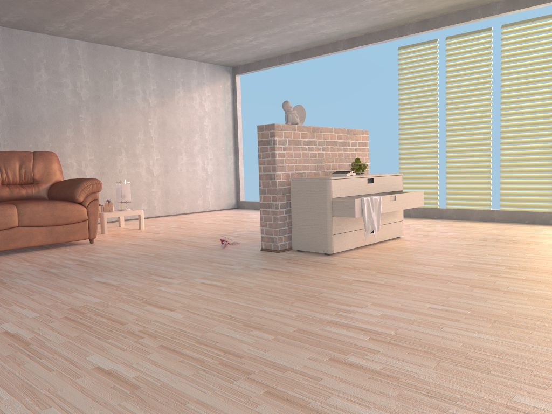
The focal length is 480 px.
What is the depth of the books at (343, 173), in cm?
411.1
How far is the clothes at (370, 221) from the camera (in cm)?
375.0
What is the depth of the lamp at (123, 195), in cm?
592.5
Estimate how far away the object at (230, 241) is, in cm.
447.5
